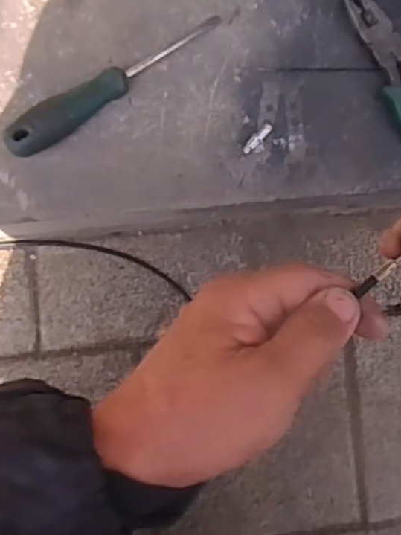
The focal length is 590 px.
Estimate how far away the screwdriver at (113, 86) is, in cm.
49.7
